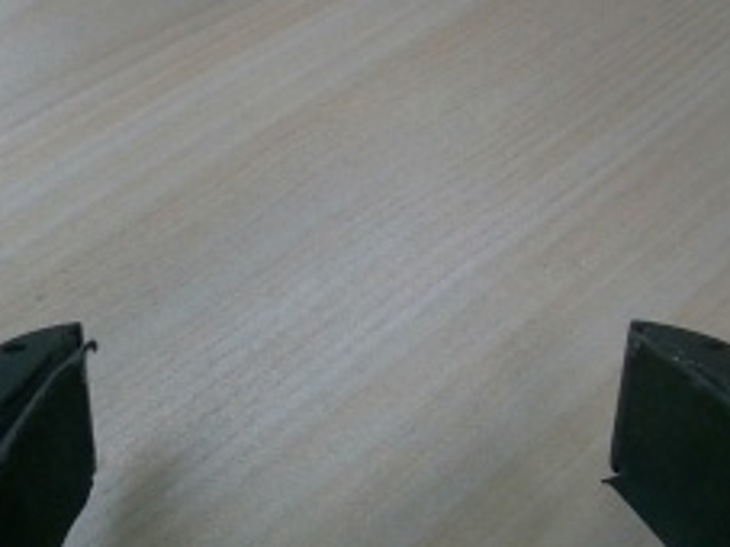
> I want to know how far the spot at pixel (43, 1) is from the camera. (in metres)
0.164 m
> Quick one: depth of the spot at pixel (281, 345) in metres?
0.127 m
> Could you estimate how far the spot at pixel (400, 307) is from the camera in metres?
0.133 m
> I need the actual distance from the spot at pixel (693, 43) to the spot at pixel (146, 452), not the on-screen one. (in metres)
0.153 m
